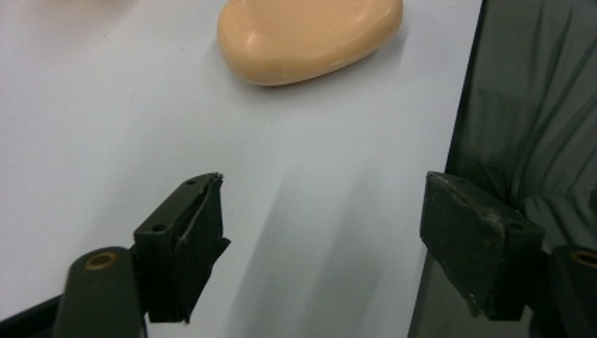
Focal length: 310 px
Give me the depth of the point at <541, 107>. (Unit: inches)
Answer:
8.6 inches.
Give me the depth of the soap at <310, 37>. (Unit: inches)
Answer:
5.5 inches.
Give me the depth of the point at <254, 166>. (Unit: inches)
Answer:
5.7 inches.
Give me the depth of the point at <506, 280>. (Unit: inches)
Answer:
2.6 inches.
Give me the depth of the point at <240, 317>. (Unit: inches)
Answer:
4.9 inches.
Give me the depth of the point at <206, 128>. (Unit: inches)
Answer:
6.1 inches.
